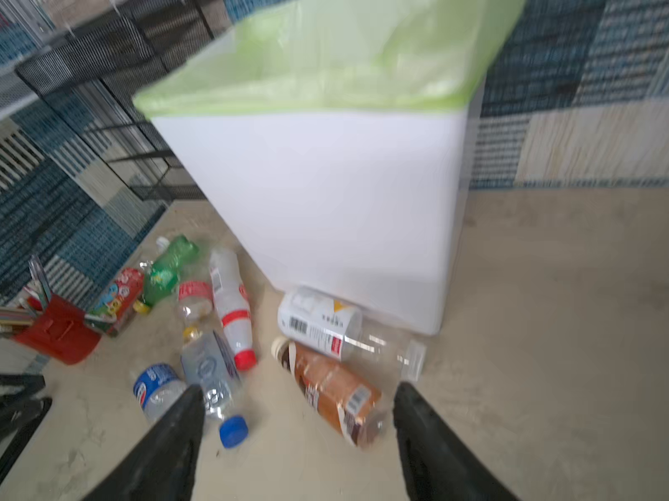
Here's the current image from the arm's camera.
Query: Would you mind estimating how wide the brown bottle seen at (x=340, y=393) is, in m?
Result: ~0.055 m.
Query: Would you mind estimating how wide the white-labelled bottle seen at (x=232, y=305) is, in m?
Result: ~0.049 m.
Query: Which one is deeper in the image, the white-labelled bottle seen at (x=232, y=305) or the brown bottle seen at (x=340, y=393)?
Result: The white-labelled bottle.
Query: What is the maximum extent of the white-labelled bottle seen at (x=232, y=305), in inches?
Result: ~8.1 in.
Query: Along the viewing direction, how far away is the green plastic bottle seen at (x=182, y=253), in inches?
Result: ~21.8 in.
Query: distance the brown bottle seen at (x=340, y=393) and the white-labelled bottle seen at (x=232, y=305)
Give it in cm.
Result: ~21.4 cm.
